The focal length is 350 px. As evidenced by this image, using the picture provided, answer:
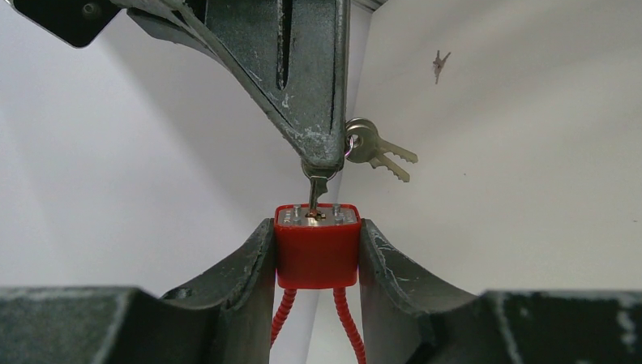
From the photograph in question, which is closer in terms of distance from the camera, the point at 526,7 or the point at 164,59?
the point at 526,7

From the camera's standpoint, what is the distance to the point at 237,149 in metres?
0.731

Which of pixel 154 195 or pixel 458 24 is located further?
pixel 154 195

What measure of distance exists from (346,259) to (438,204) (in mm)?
424

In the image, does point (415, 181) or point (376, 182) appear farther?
point (376, 182)

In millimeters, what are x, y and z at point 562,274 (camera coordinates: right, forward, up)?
(244, 345, -93)

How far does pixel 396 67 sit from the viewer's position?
717 millimetres

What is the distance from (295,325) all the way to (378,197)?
35.1 centimetres

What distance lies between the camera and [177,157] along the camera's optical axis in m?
0.683

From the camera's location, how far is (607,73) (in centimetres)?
35.1

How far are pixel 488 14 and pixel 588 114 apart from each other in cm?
24.4

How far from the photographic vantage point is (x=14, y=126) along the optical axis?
583 mm

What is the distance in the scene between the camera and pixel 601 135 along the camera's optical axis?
34.3 cm

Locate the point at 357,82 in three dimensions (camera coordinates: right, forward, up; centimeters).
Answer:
(8.9, 85.5, 24.5)

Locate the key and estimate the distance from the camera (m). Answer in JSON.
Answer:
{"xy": [314, 190], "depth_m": 0.136}

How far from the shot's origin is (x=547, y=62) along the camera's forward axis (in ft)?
1.359

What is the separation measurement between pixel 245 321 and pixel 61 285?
0.691m

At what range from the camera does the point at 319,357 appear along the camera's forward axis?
2.385ft
